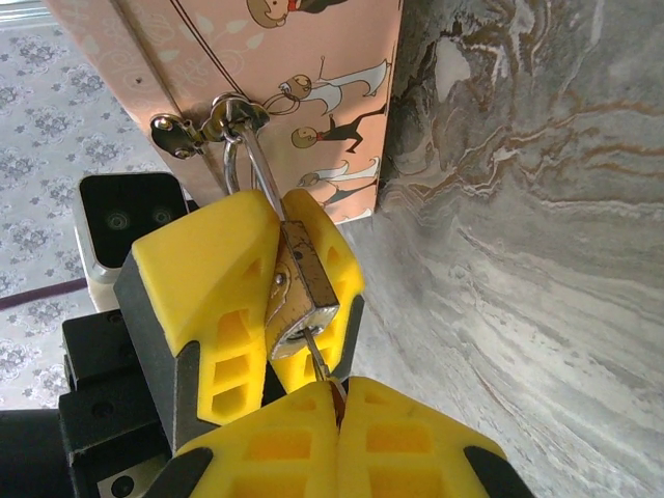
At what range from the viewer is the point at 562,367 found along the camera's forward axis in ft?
0.346

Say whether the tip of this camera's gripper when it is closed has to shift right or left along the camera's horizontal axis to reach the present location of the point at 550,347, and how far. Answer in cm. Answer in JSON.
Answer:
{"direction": "right", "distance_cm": 5.8}

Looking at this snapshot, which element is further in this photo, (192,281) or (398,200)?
(398,200)

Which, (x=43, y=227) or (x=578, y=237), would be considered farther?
(x=43, y=227)

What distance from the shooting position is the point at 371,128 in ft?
0.511

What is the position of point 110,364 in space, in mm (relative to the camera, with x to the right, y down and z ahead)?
(-70, 36, 126)

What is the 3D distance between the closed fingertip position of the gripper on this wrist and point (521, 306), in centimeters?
6.2

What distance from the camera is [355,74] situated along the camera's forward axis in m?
0.131

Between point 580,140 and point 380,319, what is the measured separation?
0.709 ft

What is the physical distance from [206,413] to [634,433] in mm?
96

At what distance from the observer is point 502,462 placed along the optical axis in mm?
59

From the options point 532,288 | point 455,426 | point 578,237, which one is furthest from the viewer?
point 532,288

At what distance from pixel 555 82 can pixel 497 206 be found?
0.040 meters

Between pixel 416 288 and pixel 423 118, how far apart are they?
0.085 m

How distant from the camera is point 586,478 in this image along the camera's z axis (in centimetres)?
10.6

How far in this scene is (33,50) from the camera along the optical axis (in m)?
0.626

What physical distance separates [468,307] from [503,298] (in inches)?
1.03

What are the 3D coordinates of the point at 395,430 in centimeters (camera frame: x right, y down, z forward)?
(1.1, 3.2, 7.2)

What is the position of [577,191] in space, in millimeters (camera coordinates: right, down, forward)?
(53, -12, 88)

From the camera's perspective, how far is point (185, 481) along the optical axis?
0.184ft

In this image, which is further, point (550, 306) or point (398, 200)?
point (398, 200)

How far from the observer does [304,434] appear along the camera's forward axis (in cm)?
7.0

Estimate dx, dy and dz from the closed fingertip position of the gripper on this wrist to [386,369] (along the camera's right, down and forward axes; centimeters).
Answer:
(3.8, 5.5, 21.0)

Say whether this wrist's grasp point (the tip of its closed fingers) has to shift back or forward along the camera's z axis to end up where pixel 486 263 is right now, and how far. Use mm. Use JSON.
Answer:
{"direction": "forward", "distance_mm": 38}

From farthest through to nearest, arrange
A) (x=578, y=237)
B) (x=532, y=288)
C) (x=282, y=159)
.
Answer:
(x=282, y=159)
(x=532, y=288)
(x=578, y=237)

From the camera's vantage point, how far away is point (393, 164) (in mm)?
194

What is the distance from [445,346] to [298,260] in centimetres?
11.5
